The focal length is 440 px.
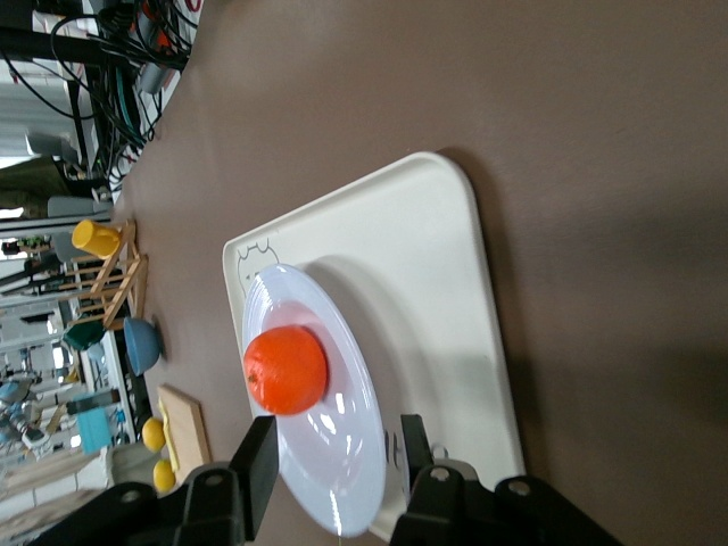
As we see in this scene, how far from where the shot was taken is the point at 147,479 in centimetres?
200.8

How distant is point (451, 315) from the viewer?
258 millimetres

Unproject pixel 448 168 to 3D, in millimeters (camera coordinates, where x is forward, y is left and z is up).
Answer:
(231, -43, 55)

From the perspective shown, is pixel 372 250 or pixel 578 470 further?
pixel 372 250

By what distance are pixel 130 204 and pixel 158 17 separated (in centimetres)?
54.7

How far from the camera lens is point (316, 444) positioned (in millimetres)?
391

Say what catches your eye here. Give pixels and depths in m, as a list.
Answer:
- plate (341, 455): 0.359 m
- orange (286, 370): 0.341 m

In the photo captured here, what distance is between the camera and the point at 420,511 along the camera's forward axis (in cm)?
9.6

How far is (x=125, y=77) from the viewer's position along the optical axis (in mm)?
807

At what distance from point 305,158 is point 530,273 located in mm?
221

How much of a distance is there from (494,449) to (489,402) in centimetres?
2.9

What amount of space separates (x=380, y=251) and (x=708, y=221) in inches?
7.20

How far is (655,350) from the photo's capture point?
175 millimetres

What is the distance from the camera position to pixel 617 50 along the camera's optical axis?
16.8 centimetres

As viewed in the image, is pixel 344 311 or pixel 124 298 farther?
pixel 124 298

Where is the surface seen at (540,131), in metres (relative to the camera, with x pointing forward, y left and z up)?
(0.199, -0.079, 0.065)

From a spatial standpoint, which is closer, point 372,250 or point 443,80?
point 443,80

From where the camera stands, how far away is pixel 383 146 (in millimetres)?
285
